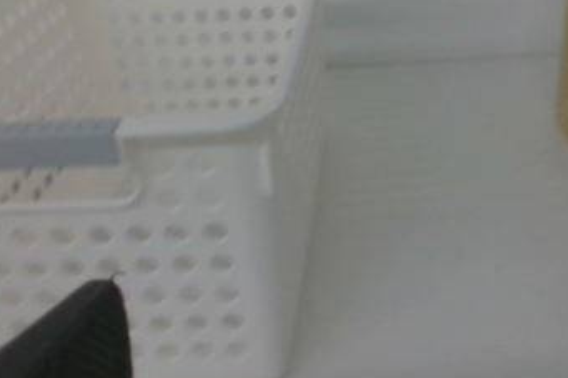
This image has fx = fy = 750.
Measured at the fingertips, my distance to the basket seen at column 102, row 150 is 6 in.
